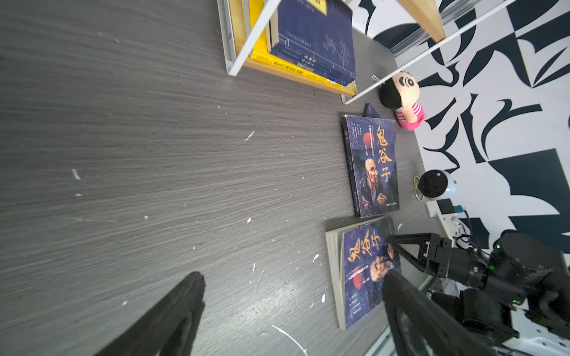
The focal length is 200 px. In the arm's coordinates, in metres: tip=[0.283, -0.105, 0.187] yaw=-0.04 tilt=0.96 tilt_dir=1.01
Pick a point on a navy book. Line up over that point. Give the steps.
Navy book: pixel (309, 33)
Where the gripper would land: (200, 261)
Error right in the picture ≈ 0.099 m
Error up in the picture ≈ 0.309 m
Picture right, in the arm's axes = (cos(yaw), sin(yaw)) = (cos(-0.04), sin(-0.04)) = (0.999, -0.040)
Picture up, in the arm's axes = (-sin(yaw), cos(yaw)) = (0.040, 0.999)
Move = error right × picture right + error up × picture up = 0.099 × (0.999, -0.040) + 0.309 × (0.040, 0.999) = (0.111, 0.305) m
New position = tip + move = (0.283, -0.105) + (0.111, 0.305) = (0.394, 0.200) m
Distance to move = √(0.111² + 0.305²) = 0.325 m
Lined up to begin with (within 0.02 m)? 0.325 ≥ 0.02, so no
